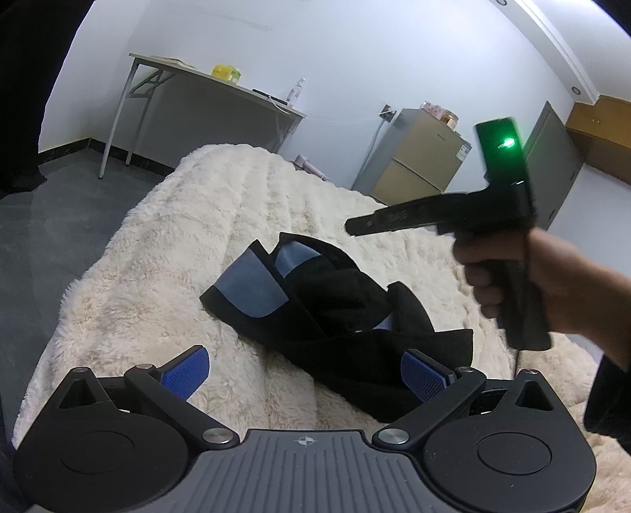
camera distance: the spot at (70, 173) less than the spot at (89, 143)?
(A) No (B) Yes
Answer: B
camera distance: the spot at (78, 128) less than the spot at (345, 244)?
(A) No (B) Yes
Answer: A
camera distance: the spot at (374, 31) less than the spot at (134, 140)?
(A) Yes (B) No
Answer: A
